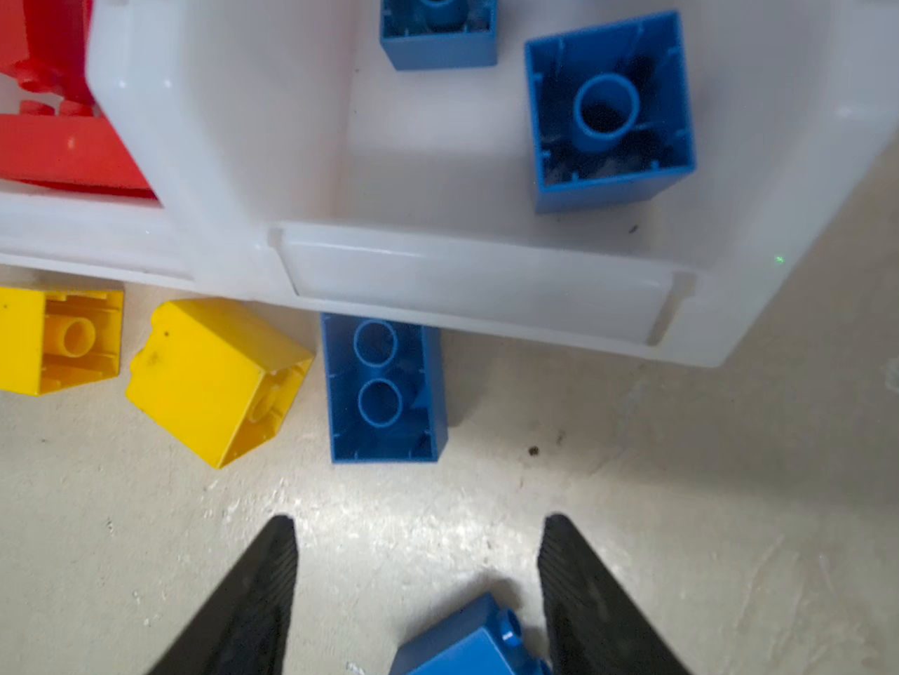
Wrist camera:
Left or right of the gripper: the yellow brick at (218,370)?
left
Estimate how much forward motion is left before the fingertips draw even with the yellow brick at (218,370).
4.9cm
What vertical offset, in the gripper frame, lies between the yellow brick at (218,370) and the gripper's approach axis?
0.5cm up
